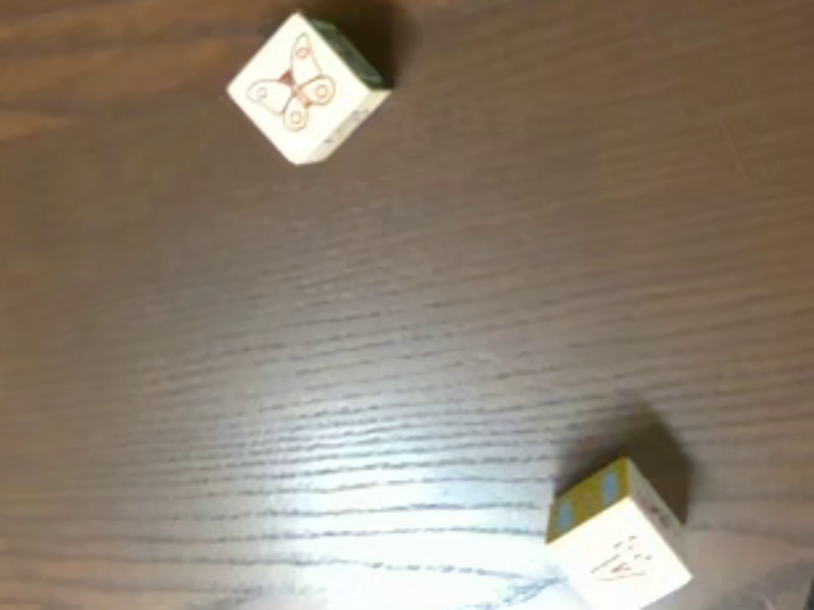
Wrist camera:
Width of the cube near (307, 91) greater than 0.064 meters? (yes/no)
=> No.
